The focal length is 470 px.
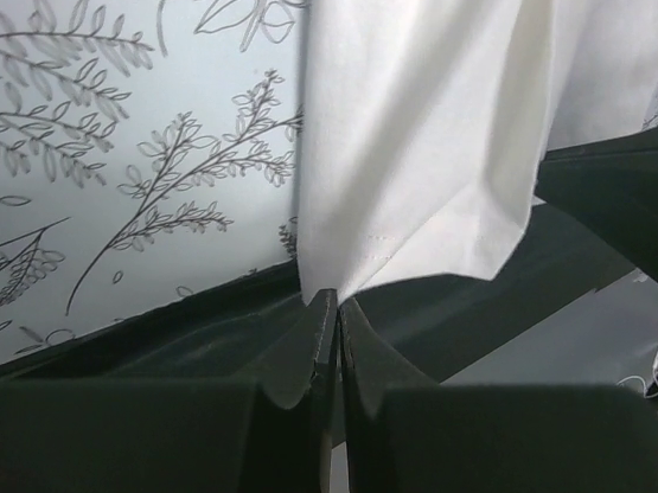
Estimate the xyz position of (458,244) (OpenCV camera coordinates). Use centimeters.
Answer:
(4.9, -0.1, 17.6)

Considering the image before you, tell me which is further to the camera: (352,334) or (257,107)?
(257,107)

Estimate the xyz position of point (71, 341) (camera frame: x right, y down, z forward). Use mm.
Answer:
(-74, 28, 135)

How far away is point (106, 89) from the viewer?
10.7 centimetres

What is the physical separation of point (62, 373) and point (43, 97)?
82 mm

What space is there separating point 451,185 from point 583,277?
23.3cm

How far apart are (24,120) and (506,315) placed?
27.5 cm

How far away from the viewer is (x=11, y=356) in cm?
12.7

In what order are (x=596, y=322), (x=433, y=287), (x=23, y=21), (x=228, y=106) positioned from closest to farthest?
(x=23, y=21) < (x=228, y=106) < (x=433, y=287) < (x=596, y=322)

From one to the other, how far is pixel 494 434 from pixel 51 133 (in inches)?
4.40

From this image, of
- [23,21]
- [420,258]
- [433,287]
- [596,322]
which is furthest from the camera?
[596,322]

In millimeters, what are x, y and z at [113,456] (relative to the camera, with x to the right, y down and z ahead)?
(-14, 14, 30)

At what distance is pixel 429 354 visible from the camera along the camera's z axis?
0.26 m

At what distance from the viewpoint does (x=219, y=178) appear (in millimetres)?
135

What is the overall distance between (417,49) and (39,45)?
3.97 inches

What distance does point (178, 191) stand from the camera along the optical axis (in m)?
0.13

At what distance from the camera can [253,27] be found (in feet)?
0.39

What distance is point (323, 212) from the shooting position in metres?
0.15

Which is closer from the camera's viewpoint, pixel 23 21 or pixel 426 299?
pixel 23 21

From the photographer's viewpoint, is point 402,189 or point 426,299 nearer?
point 402,189

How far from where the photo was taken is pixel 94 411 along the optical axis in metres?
0.03

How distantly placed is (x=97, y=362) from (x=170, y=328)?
0.076 feet

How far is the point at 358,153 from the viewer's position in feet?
0.48
